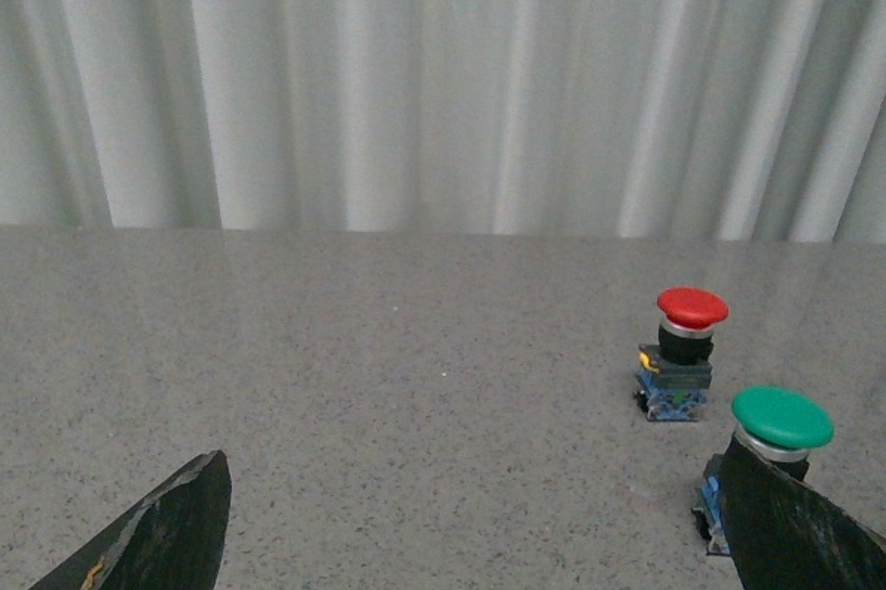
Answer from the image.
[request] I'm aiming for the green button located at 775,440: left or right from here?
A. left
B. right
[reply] B
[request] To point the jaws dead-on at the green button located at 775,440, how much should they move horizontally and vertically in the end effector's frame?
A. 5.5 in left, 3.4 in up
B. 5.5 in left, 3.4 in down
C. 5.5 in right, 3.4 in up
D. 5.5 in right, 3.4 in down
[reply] D
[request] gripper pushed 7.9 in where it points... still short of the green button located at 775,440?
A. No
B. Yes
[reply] A
